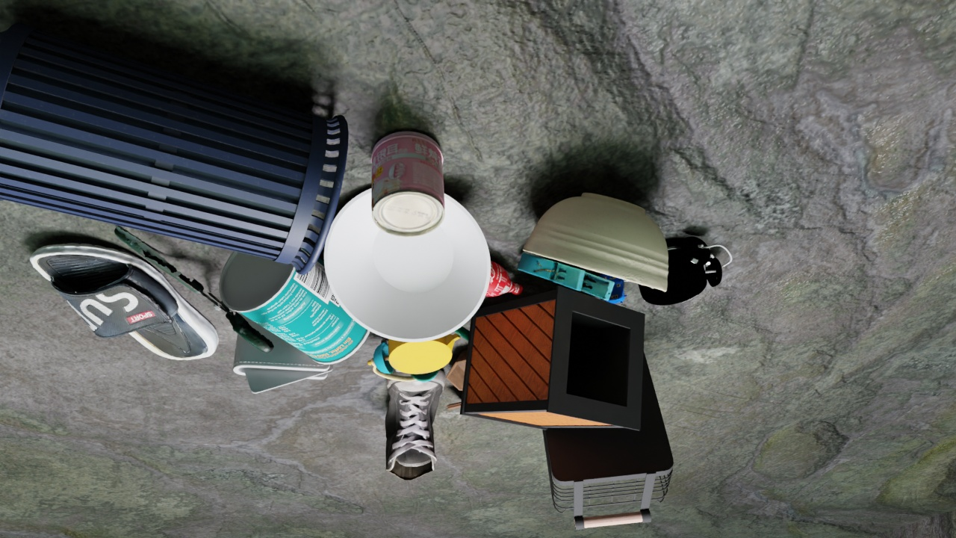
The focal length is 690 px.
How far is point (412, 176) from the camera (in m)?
0.598
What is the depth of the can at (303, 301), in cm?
75.9
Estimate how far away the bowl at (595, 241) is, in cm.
70.2
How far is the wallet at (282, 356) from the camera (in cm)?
84.3
